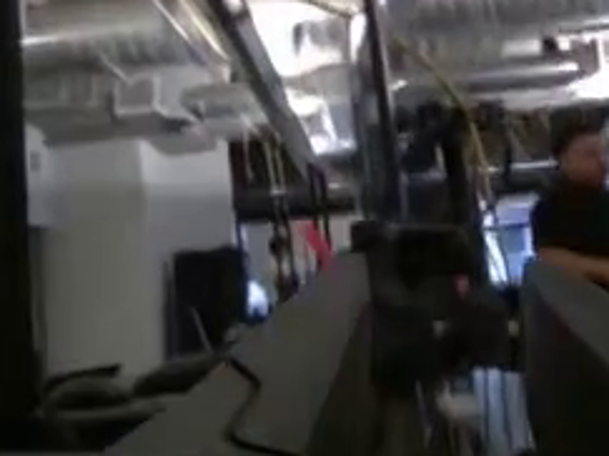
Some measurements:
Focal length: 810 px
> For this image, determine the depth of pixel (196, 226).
211.7 in
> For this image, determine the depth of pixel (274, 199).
211.8 in
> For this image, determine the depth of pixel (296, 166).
213.2 in
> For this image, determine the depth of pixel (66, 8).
173.8 in
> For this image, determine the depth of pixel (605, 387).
2.9 in
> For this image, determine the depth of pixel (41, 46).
184.1 in
